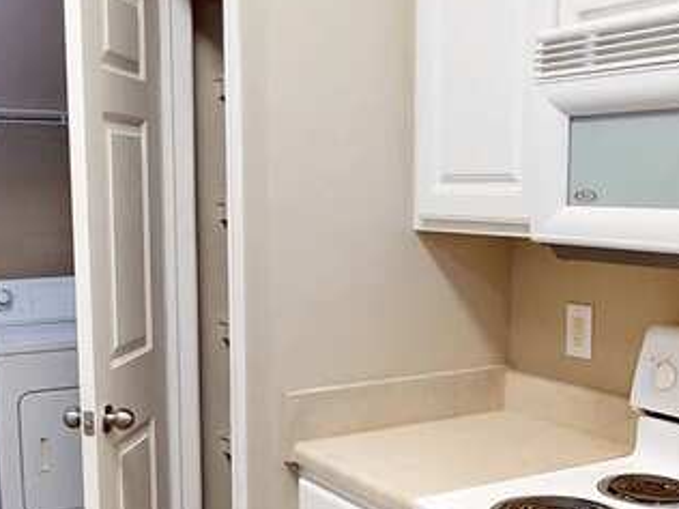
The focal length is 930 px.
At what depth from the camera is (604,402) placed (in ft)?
6.48

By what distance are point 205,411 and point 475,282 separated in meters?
0.93

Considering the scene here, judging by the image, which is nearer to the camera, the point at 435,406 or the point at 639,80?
the point at 639,80

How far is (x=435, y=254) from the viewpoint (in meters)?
2.15

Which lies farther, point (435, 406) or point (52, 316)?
point (52, 316)

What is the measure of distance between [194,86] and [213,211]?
34 cm

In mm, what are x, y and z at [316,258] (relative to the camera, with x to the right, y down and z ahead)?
(-46, 10, 2012)

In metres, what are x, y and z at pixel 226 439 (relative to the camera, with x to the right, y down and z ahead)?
(-0.32, 0.54, 2.72)

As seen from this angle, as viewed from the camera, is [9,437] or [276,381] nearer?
[276,381]

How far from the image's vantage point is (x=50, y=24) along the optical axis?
4098 mm

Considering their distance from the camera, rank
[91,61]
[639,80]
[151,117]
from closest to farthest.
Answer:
[639,80] < [91,61] < [151,117]

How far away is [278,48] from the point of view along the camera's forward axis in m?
1.95

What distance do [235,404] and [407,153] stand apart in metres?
0.67

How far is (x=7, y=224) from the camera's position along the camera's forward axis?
4.08 m

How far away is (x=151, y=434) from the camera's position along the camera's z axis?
2.48 m

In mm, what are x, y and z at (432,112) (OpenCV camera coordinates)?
(202, -302, 2010)

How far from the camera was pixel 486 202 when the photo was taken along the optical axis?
1873mm

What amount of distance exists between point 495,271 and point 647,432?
0.62 metres

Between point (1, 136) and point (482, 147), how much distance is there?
2762mm

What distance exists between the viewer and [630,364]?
6.38 feet

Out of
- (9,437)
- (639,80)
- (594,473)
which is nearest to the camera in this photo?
(639,80)

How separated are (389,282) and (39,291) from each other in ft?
7.22

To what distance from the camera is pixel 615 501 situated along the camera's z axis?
1.54 metres
